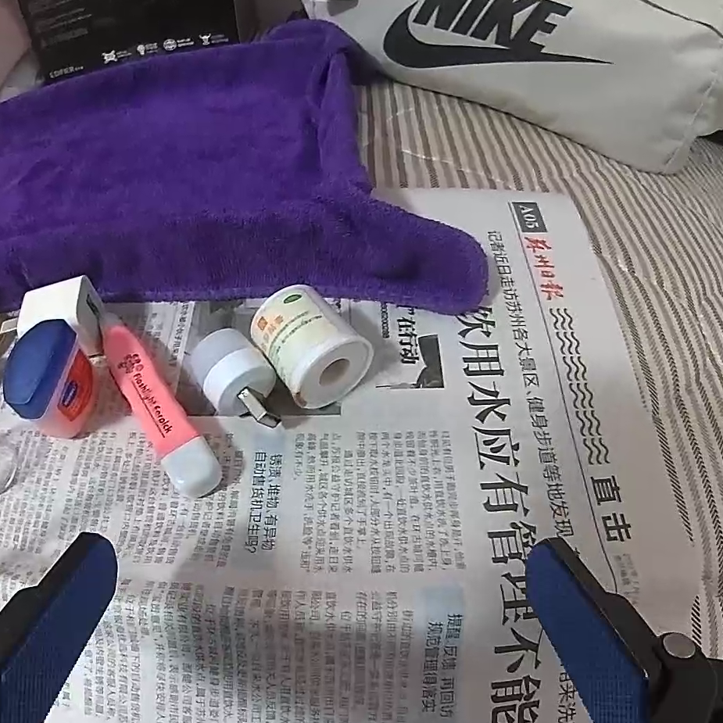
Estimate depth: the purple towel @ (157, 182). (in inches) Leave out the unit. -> 9.1
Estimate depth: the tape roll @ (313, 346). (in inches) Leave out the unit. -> 5.6
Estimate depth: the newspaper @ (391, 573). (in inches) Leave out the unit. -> 5.1
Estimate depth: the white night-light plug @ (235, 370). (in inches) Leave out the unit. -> 5.8
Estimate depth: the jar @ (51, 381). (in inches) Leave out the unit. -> 5.5
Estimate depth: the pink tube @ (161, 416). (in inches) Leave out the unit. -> 6.0
